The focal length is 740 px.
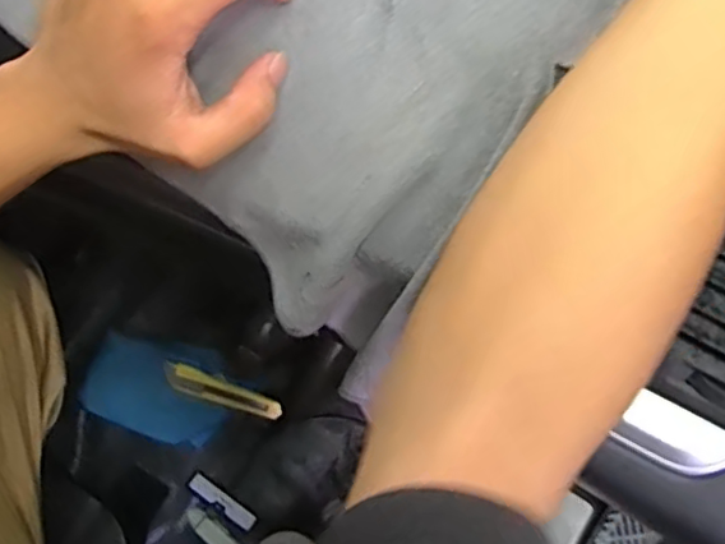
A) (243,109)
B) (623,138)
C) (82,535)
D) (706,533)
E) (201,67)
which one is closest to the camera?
(623,138)

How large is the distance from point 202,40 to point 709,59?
0.202 metres

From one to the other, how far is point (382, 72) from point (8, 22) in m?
0.181

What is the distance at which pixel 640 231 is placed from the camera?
24.7 cm

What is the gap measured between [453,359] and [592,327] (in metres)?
0.048

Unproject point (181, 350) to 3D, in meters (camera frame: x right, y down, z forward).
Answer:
(-0.235, 0.102, 0.949)

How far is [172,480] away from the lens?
0.917 m

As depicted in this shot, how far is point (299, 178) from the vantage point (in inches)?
13.18

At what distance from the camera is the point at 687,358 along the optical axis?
0.325m

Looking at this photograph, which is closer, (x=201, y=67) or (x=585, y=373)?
(x=585, y=373)

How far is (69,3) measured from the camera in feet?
0.988

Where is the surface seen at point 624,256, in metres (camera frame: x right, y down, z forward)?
(0.086, -0.005, 0.247)

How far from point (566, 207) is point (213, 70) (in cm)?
17.0

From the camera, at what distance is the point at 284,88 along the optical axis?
32.2 centimetres

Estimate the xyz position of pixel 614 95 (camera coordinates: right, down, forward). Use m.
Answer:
(0.082, -0.058, 0.247)

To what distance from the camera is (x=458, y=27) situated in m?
0.299

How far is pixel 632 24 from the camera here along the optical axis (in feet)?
0.833

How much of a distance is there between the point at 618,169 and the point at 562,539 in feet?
2.306

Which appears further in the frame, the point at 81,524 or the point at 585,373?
the point at 81,524

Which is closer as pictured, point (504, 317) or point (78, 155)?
point (504, 317)

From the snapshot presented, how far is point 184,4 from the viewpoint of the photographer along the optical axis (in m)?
0.271

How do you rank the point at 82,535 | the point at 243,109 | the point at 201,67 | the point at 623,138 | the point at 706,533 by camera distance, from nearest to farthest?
the point at 623,138 < the point at 243,109 < the point at 201,67 < the point at 706,533 < the point at 82,535

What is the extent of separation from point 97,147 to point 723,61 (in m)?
0.244
